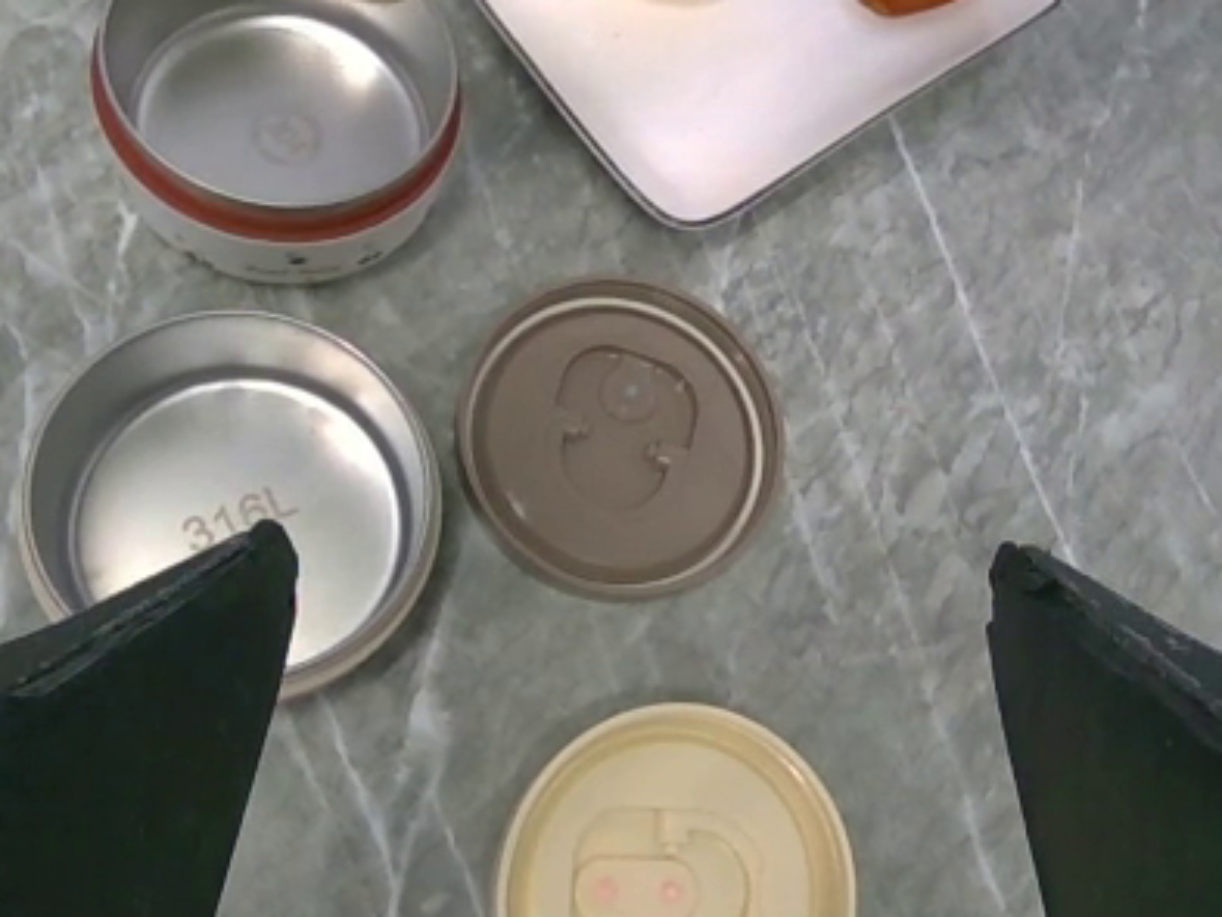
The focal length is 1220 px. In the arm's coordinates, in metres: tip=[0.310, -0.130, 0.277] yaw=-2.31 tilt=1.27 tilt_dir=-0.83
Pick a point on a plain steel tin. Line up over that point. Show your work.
Plain steel tin: pixel (209, 427)
Where the gripper would land: (430, 769)
Gap right in the image: about -0.080 m
Gap up in the image: about 0.101 m
Image right, in the arm's axes = (cos(yaw), sin(yaw)) = (cos(-2.31), sin(-2.31)) = (-0.674, -0.739)
Image up, in the arm's axes = (-sin(yaw), cos(yaw)) = (0.739, -0.674)
Move = gap right * image right + gap up * image up = -0.080 * (-0.674, -0.739) + 0.101 * (0.739, -0.674) = (0.129, -0.009) m
New position = tip + move = (0.310, -0.130) + (0.129, -0.009) = (0.439, -0.139) m
Distance to move = sqrt(0.129^2 + (-0.009)^2) = 0.129 m
Lined up before the move (within 0.02 m)? 0.129 >= 0.02, so no
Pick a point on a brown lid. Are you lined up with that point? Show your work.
Brown lid: pixel (617, 427)
Where the gripper would land: (430, 769)
Gap right in the image: about 0.054 m
Gap up in the image: about 0.120 m
Image right, in the arm's axes = (cos(yaw), sin(yaw)) = (cos(-2.31), sin(-2.31)) = (-0.674, -0.739)
Image up, in the arm's axes = (-sin(yaw), cos(yaw)) = (0.739, -0.674)
Move = gap right * image right + gap up * image up = 0.054 * (-0.674, -0.739) + 0.120 * (0.739, -0.674) = (0.052, -0.121) m
New position = tip + move = (0.310, -0.130) + (0.052, -0.121) = (0.362, -0.251) m
Distance to move = sqrt(0.052^2 + (-0.121)^2) = 0.132 m
Lined up (within 0.02 m)? 0.132 >= 0.02, so no
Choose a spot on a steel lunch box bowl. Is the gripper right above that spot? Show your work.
Steel lunch box bowl: pixel (278, 116)
Where the gripper would land: (430, 769)
Gap right in the image: about -0.075 m
Gap up in the image: about 0.219 m
Image right, in the arm's axes = (cos(yaw), sin(yaw)) = (cos(-2.31), sin(-2.31)) = (-0.674, -0.739)
Image up, in the arm's axes = (-sin(yaw), cos(yaw)) = (0.739, -0.674)
Move = gap right * image right + gap up * image up = -0.075 * (-0.674, -0.739) + 0.219 * (0.739, -0.674) = (0.212, -0.092) m
New position = tip + move = (0.310, -0.130) + (0.212, -0.092) = (0.522, -0.222) m
Distance to move = sqrt(0.212^2 + (-0.092)^2) = 0.231 m
Lined up (within 0.02 m)? 0.231 >= 0.02, so no
